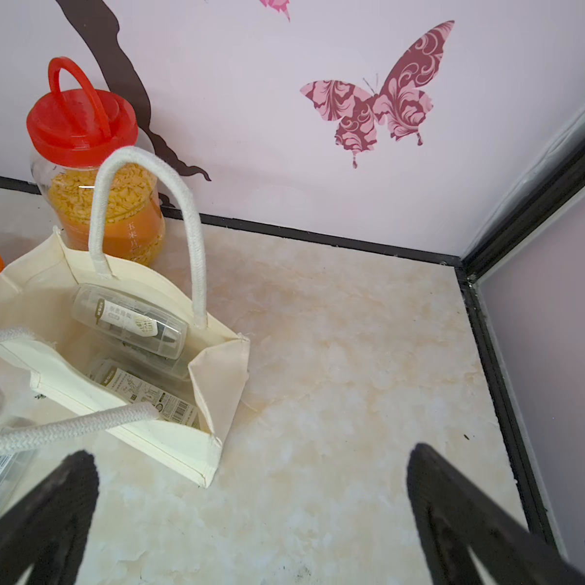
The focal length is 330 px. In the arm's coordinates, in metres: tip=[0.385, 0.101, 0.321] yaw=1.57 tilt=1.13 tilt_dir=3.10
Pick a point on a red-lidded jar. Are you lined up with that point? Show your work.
Red-lidded jar: at (80, 123)
Spot straight below the gripper: (223, 532)
Offset right in the image ≈ -0.173 m
Offset up in the image ≈ 0.308 m
Image right, in the arm's axes = (cos(yaw), sin(yaw)) = (cos(1.57), sin(1.57)) = (0.001, 1.000)
Image up, in the arm's axes = (-sin(yaw), cos(yaw)) = (-1.000, 0.001)
Move = offset right * image right + offset up * image up = -0.173 * (0.001, 1.000) + 0.308 * (-1.000, 0.001) = (-0.308, -0.173) m
Goal = tip + move = (0.385, 0.101) + (-0.308, -0.173) = (0.077, -0.072) m
Distance to move = sqrt((-0.308)^2 + (-0.173)^2) = 0.353 m
Lined up (within 0.02 m)? 0.353 >= 0.02, so no
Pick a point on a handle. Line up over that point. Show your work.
Handle: at (125, 155)
Spot straight below the gripper: (223, 532)
Offset right in the image ≈ -0.089 m
Offset up in the image ≈ 0.187 m
Image right, in the arm's axes = (cos(yaw), sin(yaw)) = (cos(1.57), sin(1.57)) = (0.001, 1.000)
Image up, in the arm's axes = (-sin(yaw), cos(yaw)) = (-1.000, 0.001)
Move = offset right * image right + offset up * image up = -0.089 * (0.001, 1.000) + 0.187 * (-1.000, 0.001) = (-0.187, -0.089) m
Goal = tip + move = (0.385, 0.101) + (-0.187, -0.089) = (0.198, 0.012) m
Distance to move = sqrt((-0.187)^2 + (-0.089)^2) = 0.207 m
Lined up to begin with (within 0.02 m)? 0.207 >= 0.02, so no
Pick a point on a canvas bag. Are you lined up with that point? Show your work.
Canvas bag: at (25, 287)
Spot straight below the gripper: (223, 532)
Offset right in the image ≈ -0.207 m
Offset up in the image ≈ 0.171 m
Image right, in the arm's axes = (cos(yaw), sin(yaw)) = (cos(1.57), sin(1.57)) = (0.001, 1.000)
Image up, in the arm's axes = (-sin(yaw), cos(yaw)) = (-1.000, 0.001)
Move = offset right * image right + offset up * image up = -0.207 * (0.001, 1.000) + 0.171 * (-1.000, 0.001) = (-0.171, -0.207) m
Goal = tip + move = (0.385, 0.101) + (-0.171, -0.207) = (0.214, -0.106) m
Distance to move = sqrt((-0.171)^2 + (-0.207)^2) = 0.268 m
Lined up (within 0.02 m)? 0.268 >= 0.02, so no
